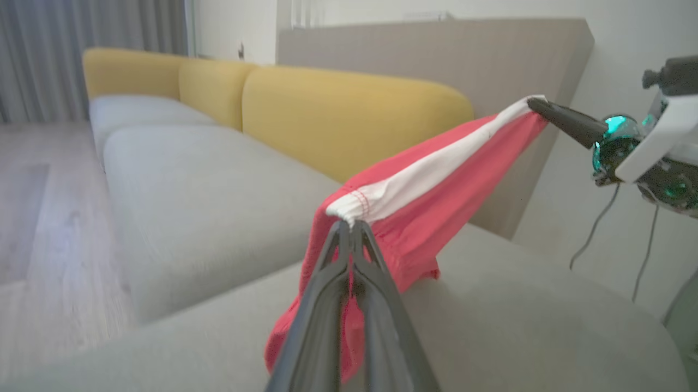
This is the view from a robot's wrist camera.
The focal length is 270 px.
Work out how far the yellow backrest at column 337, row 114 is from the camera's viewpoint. 89.2 cm.
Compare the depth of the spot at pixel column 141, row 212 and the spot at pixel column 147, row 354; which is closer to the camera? The spot at pixel column 147, row 354.
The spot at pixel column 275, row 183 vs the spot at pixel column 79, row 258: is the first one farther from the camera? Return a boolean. False
